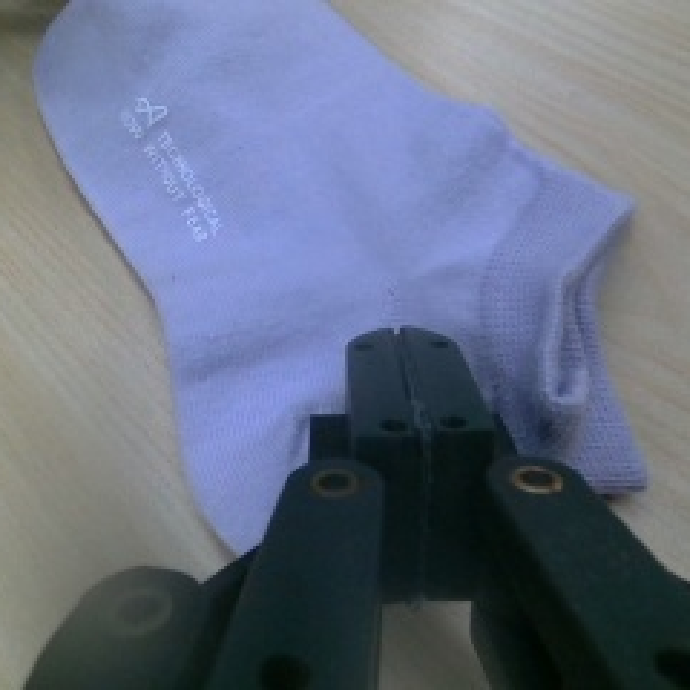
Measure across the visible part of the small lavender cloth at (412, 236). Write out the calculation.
Physical size ≈ 10.3 cm
Opposite edges: (141, 278), (630, 203)
Apparent size = √((630 − 141)² + (278 − 203)²) = 495 px
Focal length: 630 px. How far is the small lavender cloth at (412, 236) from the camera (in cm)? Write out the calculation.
Distance = focal length × physical size ÷ apparent size = 630 × 10.3 ÷ 495 = 13.1 cm
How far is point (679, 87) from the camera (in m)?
0.156
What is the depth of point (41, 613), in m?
0.102
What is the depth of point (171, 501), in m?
0.108
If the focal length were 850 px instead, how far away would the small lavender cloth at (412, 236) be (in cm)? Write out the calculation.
Distance = focal length × physical size ÷ apparent size = 850 × 10.3 ÷ 495 = 17.7 cm
